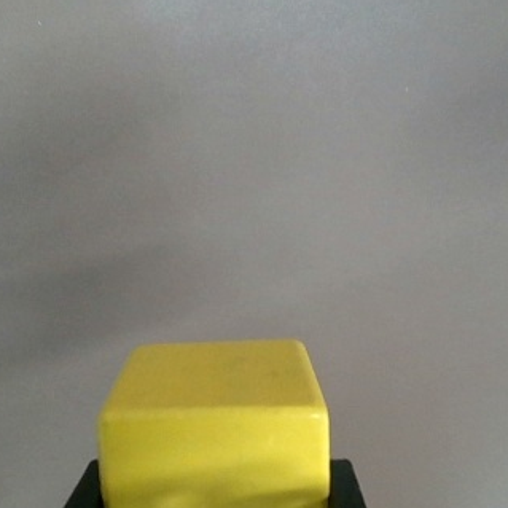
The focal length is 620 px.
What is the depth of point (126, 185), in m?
0.36
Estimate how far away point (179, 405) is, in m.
0.14
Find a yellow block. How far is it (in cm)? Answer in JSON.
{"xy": [214, 429], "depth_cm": 13.4}
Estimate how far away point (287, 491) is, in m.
0.14
